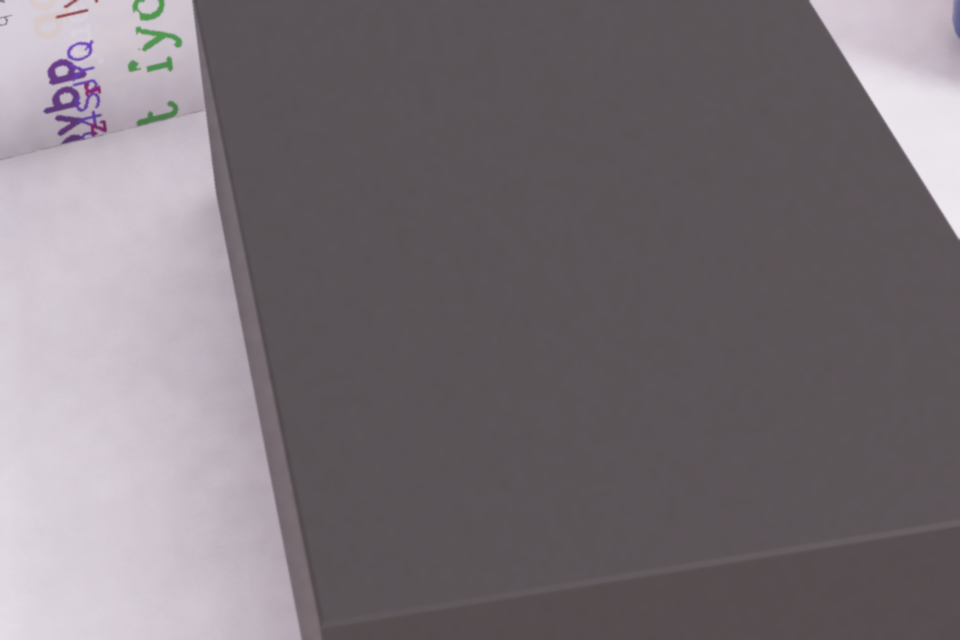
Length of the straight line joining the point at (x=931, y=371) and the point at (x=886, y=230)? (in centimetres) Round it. 5 centimeters
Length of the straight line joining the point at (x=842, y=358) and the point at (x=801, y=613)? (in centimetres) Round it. 6 centimeters
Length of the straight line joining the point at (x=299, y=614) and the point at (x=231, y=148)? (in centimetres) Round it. 11 centimeters
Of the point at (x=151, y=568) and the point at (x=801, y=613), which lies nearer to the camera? the point at (x=801, y=613)
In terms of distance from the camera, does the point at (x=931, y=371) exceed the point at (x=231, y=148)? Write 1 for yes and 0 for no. 0
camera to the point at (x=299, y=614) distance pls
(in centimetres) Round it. 51 centimeters
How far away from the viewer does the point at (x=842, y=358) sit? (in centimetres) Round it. 49 centimeters
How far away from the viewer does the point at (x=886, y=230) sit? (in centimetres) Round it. 52 centimeters
